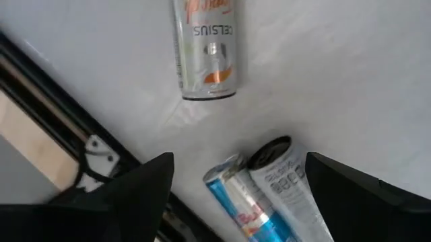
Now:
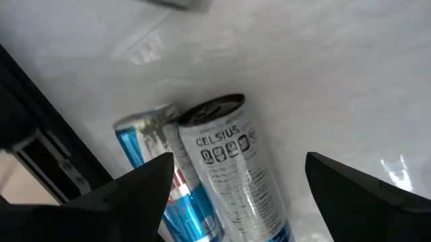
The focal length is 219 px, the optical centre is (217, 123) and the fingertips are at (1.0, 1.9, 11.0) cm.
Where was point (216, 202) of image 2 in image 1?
[292, 223]
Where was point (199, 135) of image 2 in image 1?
[266, 174]
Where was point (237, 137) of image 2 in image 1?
[294, 169]
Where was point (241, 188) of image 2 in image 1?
[309, 207]
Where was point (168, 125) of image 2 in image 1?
[240, 171]
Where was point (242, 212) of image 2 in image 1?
[314, 227]
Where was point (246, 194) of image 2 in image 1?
[314, 211]
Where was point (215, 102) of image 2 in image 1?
[269, 147]
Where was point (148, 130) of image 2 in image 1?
[228, 178]
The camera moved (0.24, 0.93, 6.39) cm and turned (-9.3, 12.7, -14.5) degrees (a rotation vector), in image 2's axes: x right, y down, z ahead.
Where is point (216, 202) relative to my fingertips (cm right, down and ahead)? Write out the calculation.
In image 1: (292, 223)
Lens distortion: small, but the shift is too small to rely on once the turn is undone
Depth: about 16.0 cm
Right of the camera = (x - centre x) * depth / focal length = (216 - 217) * 16.0 / 219 = -0.1 cm
Down from the camera = (y - centre y) * depth / focal length = (202 - 123) * 16.0 / 219 = 5.8 cm
Offset = (right, down, depth) - fingertips = (-0.1, 5.8, 16.0) - (1.0, 1.9, 11.0) = (-1.1, 3.9, 5.0) cm
Between the fingers? no
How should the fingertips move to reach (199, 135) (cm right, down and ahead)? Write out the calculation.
In image 1: (266, 174)
Lens distortion: small
Without the rotation = (266, 174) rotated by (9.3, -12.7, 14.5) degrees = (207, 141)
Parallax in x = 207 - 199 = 8 px, too small to triangulate
Depth: about 13.8 cm
Right of the camera = (x - centre x) * depth / focal length = (199 - 217) * 13.8 / 219 = -1.1 cm
Down from the camera = (y - centre y) * depth / focal length = (135 - 123) * 13.8 / 219 = 0.8 cm
Offset = (right, down, depth) - fingertips = (-1.1, 0.8, 13.8) - (1.0, 1.9, 11.0) = (-2.1, -1.1, 2.8) cm
Between the fingers? no
